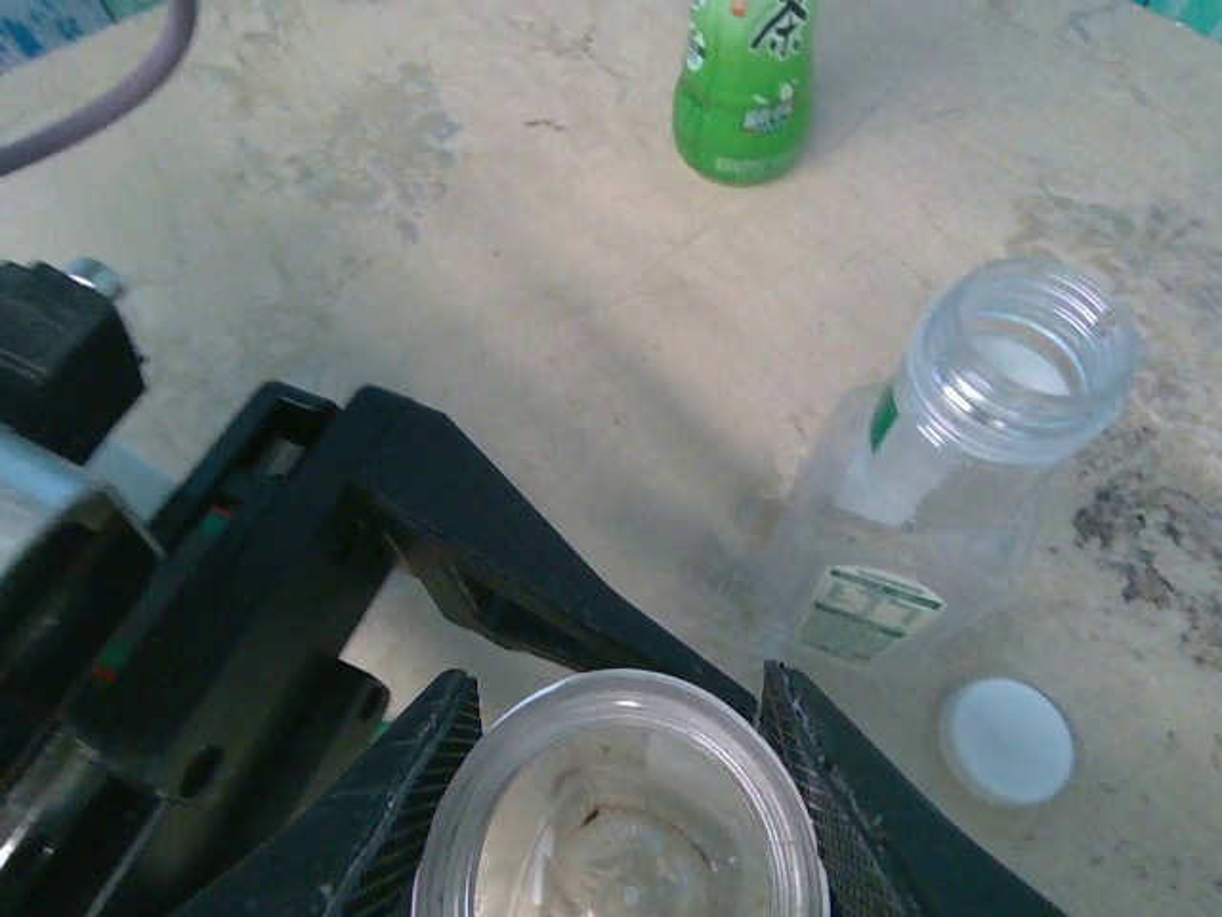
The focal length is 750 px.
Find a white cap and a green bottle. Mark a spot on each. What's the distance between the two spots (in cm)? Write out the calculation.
White cap: pixel (1007, 738), depth ≈ 24.7 cm
Green bottle: pixel (749, 86), depth ≈ 33.3 cm
Offset in the image plane ≈ 26.8 cm
Depth offset = 33.3 - 24.7 = 8.6 cm
Distance = √(offset in the image plane² + depth offset²) = √(26.8² + 8.6²) = 28.1 cm
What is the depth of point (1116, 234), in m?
0.362
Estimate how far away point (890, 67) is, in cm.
42.6
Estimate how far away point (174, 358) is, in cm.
34.0
